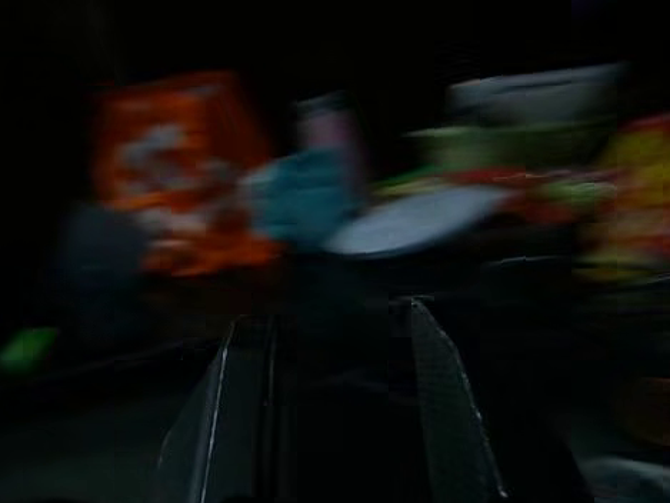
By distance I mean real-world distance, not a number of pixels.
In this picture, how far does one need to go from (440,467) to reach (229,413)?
33 millimetres

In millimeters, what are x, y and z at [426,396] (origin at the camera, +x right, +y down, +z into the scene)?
(15, 24, 100)

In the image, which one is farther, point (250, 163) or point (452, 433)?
point (250, 163)

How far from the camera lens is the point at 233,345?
0.296 ft

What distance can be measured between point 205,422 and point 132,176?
767mm

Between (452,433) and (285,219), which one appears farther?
(285,219)

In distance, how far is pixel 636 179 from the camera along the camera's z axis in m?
0.503

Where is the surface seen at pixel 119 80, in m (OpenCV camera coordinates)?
(-0.347, -0.274, 0.901)

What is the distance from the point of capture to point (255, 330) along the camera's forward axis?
9.7cm

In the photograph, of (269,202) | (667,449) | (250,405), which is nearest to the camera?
(250,405)

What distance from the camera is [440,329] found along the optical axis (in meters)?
0.101

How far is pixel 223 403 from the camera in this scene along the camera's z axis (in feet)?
0.256

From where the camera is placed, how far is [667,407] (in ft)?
1.032

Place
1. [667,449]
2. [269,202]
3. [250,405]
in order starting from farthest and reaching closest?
[269,202], [667,449], [250,405]

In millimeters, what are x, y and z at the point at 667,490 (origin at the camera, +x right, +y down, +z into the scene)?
(137, 99, 251)

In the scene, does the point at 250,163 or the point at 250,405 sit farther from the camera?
the point at 250,163

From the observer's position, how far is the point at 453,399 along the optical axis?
0.087m

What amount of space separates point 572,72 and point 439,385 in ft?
2.294

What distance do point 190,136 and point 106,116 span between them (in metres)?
0.126

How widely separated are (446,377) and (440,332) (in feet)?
0.034

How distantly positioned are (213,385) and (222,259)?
0.708 metres

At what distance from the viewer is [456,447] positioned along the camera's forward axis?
0.272 ft

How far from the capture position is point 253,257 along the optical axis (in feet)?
2.569
